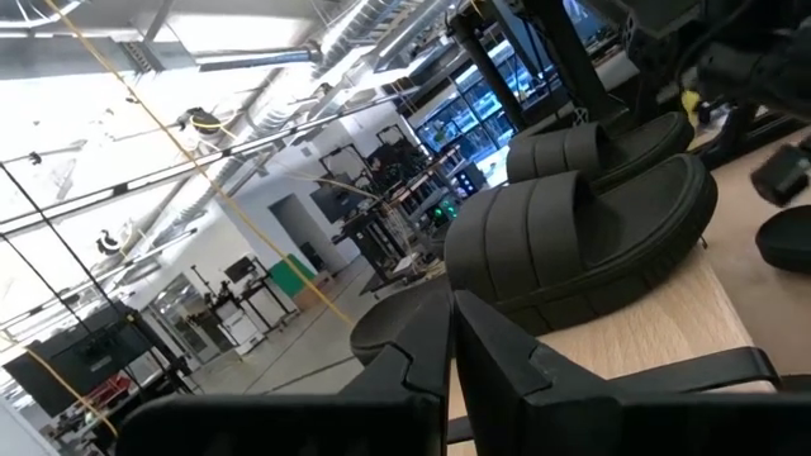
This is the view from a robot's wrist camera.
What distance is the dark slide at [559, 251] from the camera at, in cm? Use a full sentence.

Along the camera's viewing axis, the dark slide at [559, 251] is 18.1 cm out.

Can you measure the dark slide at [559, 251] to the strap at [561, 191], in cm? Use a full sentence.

The distance from the dark slide at [559, 251] to the strap at [561, 191] is 3.3 cm.

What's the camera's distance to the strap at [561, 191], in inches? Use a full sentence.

The range from the camera to the strap at [561, 191] is 7.8 in.

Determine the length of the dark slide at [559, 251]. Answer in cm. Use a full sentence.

The overall length of the dark slide at [559, 251] works out to 11.6 cm.

